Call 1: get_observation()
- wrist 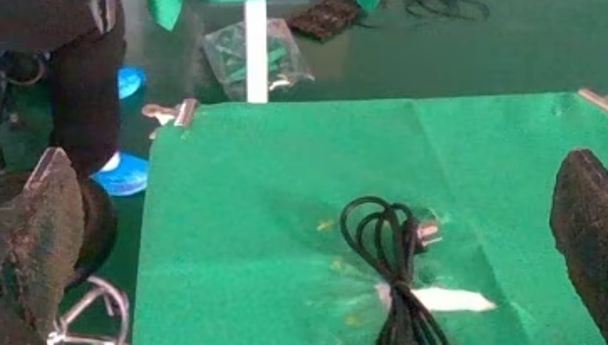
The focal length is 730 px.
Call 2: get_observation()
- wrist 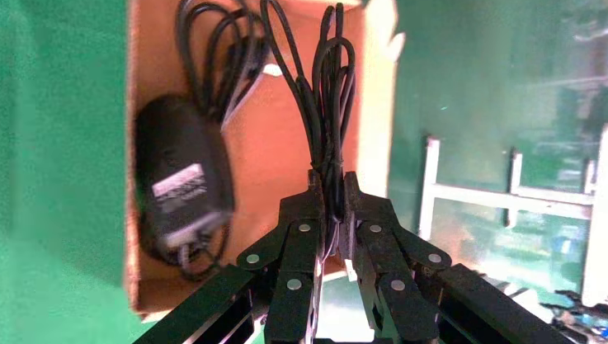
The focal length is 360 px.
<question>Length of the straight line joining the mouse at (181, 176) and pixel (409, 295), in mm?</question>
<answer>approx 209 mm</answer>
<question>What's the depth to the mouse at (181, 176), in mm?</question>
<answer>About 258 mm.</answer>
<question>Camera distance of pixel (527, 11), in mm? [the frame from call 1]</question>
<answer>I'd estimate 2741 mm.</answer>
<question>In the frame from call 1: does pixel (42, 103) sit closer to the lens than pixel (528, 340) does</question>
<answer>no</answer>
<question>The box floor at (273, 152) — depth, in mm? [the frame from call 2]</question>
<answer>The depth is 322 mm.</answer>
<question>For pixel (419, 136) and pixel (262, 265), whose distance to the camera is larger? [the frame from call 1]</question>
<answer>Pixel (419, 136), I'd say.</answer>
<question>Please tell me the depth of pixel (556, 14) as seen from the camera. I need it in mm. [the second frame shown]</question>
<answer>Maybe 2139 mm.</answer>
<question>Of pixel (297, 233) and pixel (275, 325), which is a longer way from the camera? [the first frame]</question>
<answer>Pixel (297, 233) is deeper.</answer>
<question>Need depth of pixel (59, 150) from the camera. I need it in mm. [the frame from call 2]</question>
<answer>226 mm, roughly.</answer>
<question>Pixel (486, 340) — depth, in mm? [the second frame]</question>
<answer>81 mm or so.</answer>
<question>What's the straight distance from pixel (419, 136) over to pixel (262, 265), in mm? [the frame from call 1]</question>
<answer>Looks like 291 mm.</answer>
